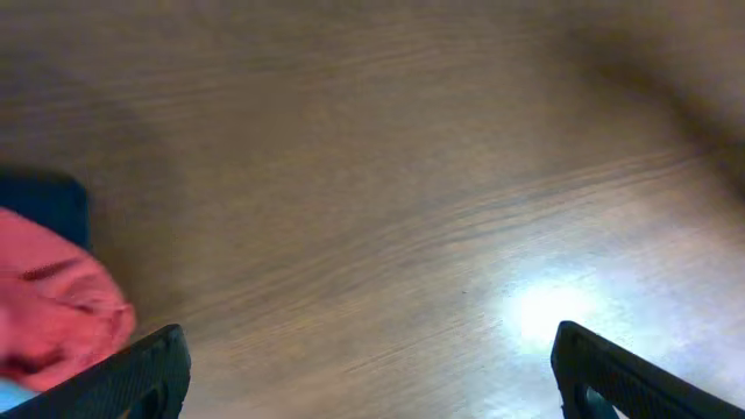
Check: the red garment at (52, 309) lies to the left of the end effector? Write 1 for yes and 0 for no.
Answer: 1
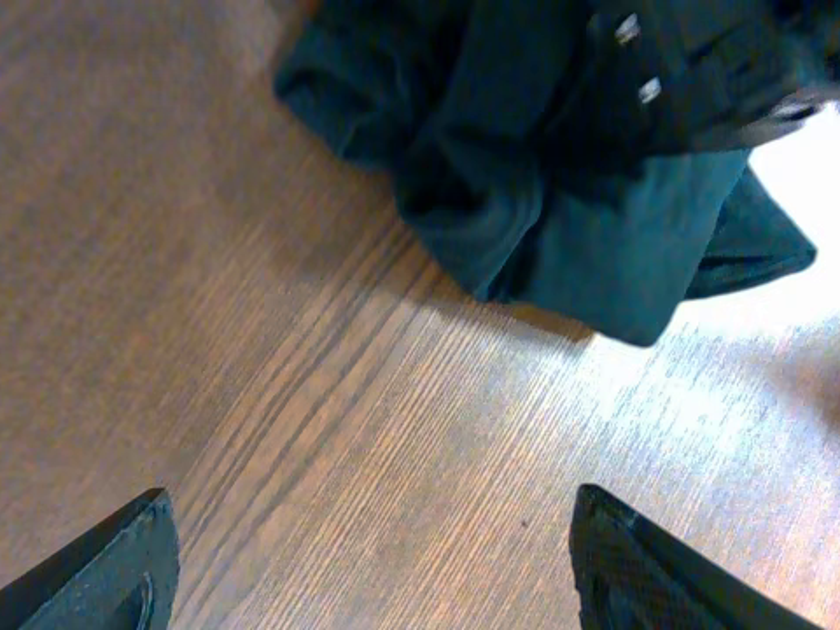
Check: the T-shirt at (552, 195) lies to the left of the end effector? Write 1 for yes and 0 for no.
Answer: 0
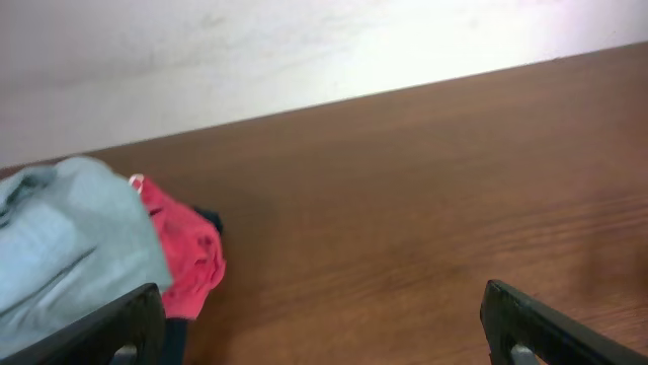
Check: the grey-blue at (61, 243) lies to the left of the end effector? Write 1 for yes and 0 for no.
Answer: 1
